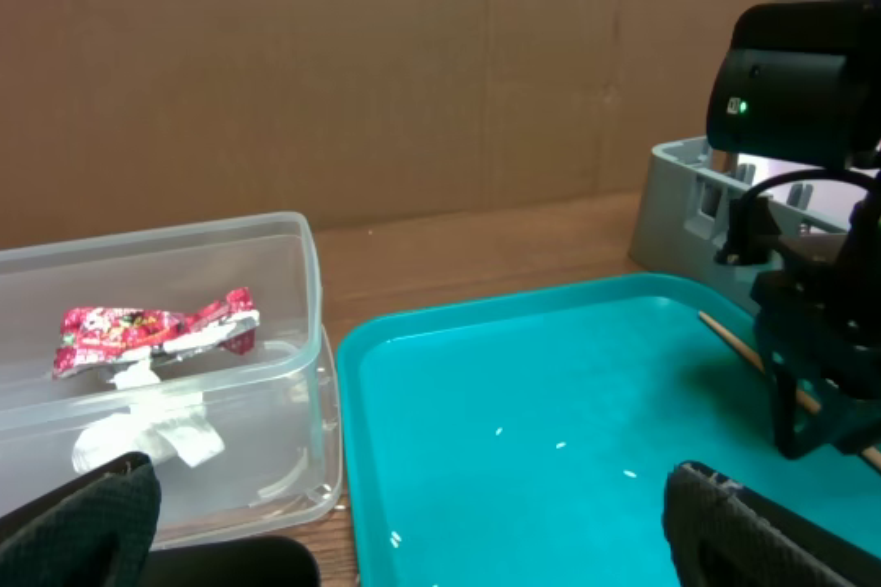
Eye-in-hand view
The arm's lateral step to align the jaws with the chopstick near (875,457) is 10.0 in right.
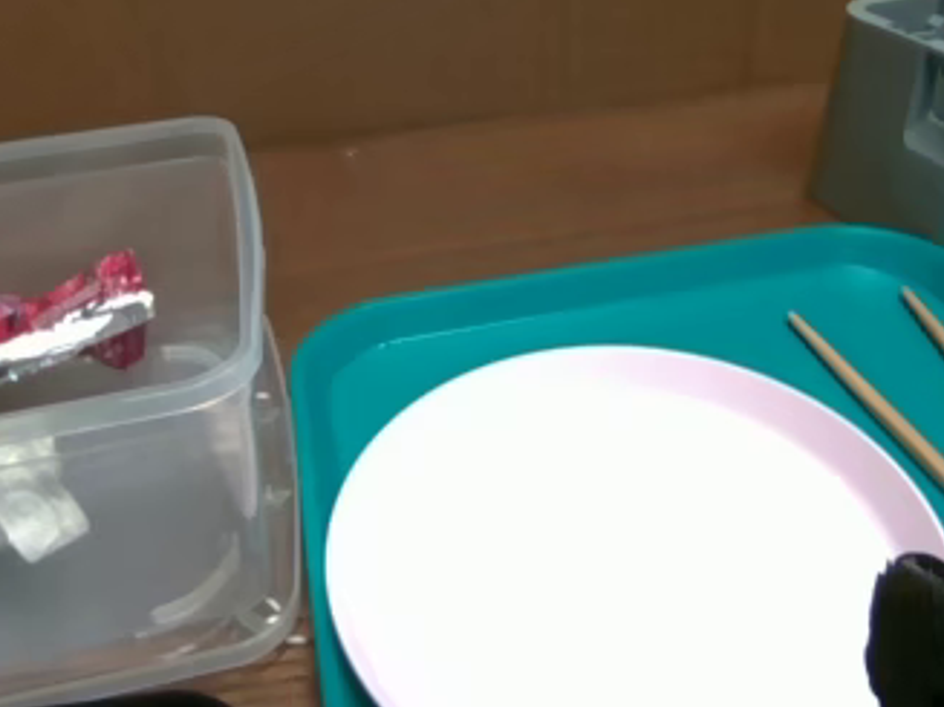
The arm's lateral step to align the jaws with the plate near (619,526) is 2.5 in right.
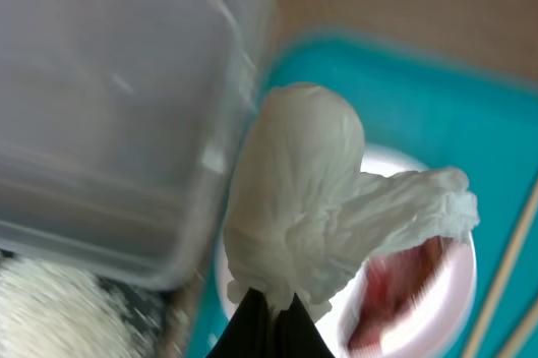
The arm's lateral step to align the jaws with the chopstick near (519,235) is 7.5 in right.
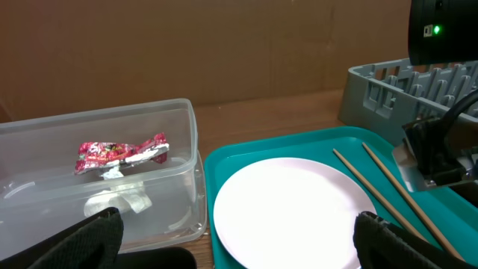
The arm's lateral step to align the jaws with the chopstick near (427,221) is 8.5 in right.
